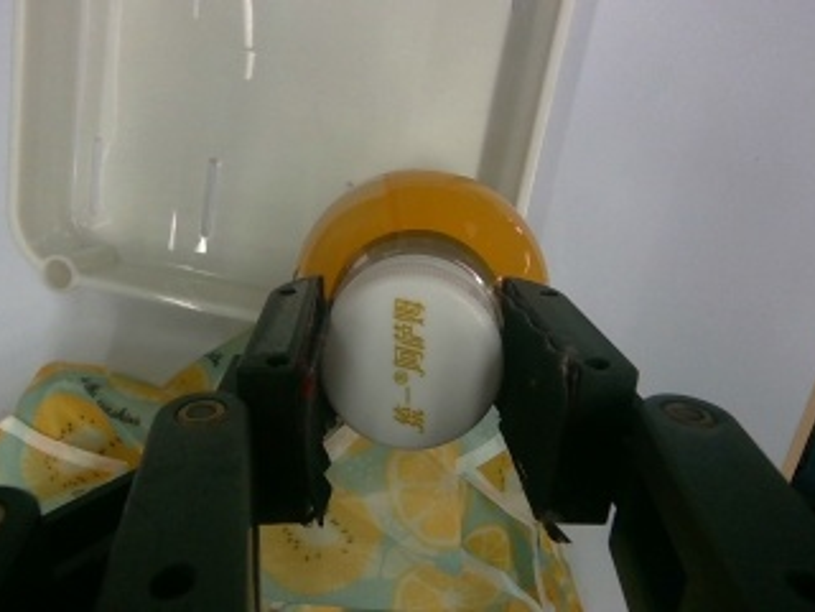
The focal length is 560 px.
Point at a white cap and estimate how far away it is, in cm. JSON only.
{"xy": [408, 350], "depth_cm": 9.3}
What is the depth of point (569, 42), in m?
0.231
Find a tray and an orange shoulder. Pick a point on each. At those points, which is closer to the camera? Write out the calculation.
Tray: pixel (138, 126), depth ≈ 24.8 cm
Orange shoulder: pixel (421, 202), depth ≈ 12.1 cm
Compare the depths: 12.1 < 24.8
Answer: orange shoulder
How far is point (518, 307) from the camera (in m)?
0.095
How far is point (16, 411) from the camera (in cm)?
23.1
